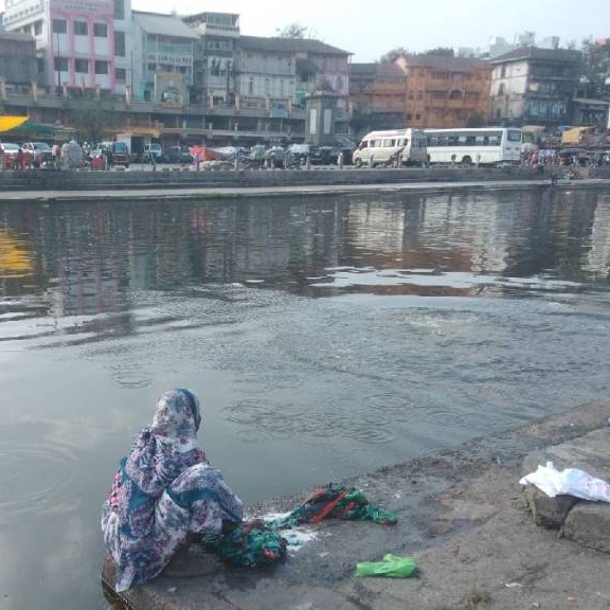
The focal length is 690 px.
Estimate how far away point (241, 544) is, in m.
3.240
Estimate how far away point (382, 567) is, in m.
3.129
